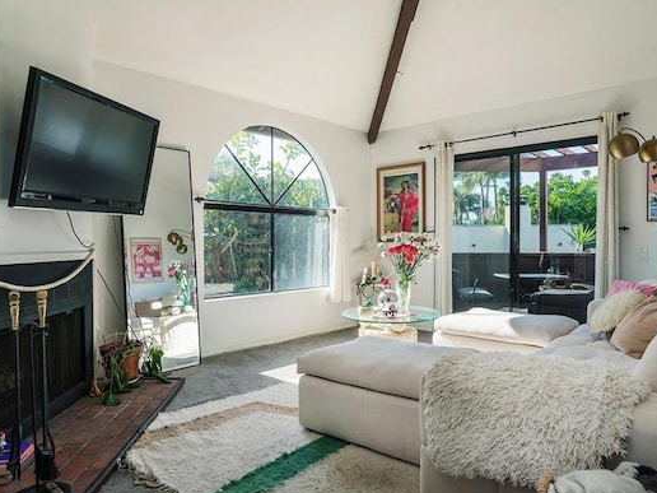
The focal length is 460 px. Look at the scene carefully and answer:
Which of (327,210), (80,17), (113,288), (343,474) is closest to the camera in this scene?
(343,474)

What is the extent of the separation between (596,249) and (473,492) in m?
3.57

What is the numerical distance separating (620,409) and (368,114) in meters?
5.08

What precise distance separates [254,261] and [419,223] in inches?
85.8

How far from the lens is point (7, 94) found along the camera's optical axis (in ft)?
8.06

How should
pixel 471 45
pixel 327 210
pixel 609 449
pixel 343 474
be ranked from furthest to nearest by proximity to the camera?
pixel 327 210 > pixel 471 45 > pixel 343 474 > pixel 609 449

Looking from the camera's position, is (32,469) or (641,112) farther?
(641,112)

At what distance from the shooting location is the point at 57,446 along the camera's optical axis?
2.44 meters

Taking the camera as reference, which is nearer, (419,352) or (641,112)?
(419,352)

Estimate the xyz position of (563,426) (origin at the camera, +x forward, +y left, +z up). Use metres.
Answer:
(1.46, -0.73, -0.56)

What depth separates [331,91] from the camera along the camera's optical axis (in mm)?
5322

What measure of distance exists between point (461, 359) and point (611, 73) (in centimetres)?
392

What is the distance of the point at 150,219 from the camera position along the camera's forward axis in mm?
3972

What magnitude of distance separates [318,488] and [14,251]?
202 centimetres

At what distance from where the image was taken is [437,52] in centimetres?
499

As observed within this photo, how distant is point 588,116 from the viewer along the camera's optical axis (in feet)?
15.1

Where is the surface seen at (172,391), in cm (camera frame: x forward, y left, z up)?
(333, 113, -105)

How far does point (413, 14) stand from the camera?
466cm

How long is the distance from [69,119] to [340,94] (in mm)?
3470

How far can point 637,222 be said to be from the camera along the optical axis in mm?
4340

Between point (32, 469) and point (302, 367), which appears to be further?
point (302, 367)

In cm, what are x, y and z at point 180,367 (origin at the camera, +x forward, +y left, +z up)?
(402, 130, -105)

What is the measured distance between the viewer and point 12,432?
92.3 inches
